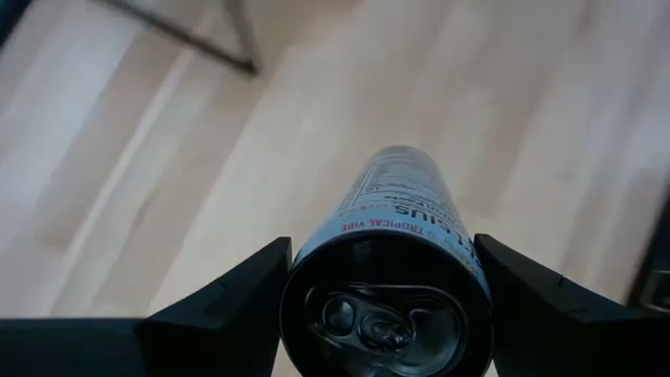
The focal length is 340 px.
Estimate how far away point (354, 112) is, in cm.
36.3
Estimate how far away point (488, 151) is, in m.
0.378
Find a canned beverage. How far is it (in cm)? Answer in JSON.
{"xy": [387, 297], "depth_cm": 8.1}
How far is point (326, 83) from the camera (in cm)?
36.2
